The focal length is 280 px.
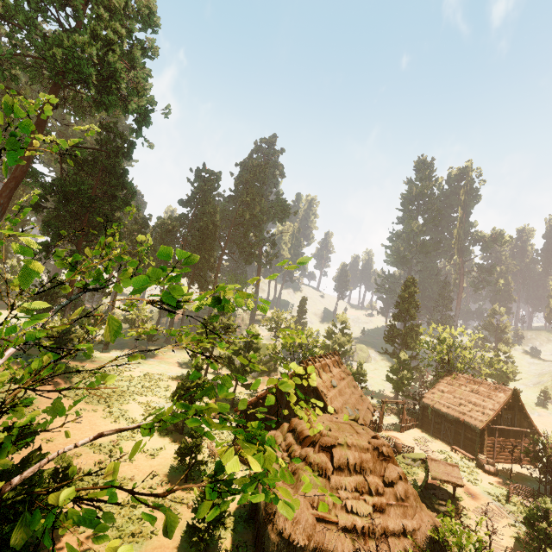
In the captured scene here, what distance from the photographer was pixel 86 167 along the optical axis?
34188 millimetres

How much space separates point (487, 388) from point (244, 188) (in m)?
53.5

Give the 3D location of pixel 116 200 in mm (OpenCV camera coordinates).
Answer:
(-20576, -9758, 35688)

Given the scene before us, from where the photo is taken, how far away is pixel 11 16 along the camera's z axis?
24.5 m

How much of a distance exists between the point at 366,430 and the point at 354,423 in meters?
0.78

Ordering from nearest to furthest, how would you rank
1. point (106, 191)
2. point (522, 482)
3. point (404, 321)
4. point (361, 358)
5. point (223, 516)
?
point (223, 516) → point (522, 482) → point (106, 191) → point (404, 321) → point (361, 358)

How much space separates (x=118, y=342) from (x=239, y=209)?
34882mm

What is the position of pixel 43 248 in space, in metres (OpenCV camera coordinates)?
(-23.96, -2.80, 28.45)

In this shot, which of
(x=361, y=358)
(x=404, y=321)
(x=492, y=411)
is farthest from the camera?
(x=361, y=358)

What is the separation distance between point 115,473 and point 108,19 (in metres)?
44.3

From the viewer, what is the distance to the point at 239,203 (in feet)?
195

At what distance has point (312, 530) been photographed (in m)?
9.52

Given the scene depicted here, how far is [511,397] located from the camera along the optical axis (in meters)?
30.3

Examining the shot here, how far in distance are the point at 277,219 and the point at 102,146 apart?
40.1 metres

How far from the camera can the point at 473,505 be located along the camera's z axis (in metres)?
20.4

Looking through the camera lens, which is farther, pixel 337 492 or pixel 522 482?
pixel 522 482

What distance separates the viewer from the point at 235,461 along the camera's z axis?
4.39 m

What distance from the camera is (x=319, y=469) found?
10945 mm

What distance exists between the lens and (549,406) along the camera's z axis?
50.7 m

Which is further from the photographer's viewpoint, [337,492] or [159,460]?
[159,460]

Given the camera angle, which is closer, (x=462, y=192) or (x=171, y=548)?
(x=171, y=548)

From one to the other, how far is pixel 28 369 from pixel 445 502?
81.2 ft

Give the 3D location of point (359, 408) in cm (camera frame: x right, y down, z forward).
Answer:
(695, 1105, 2303)
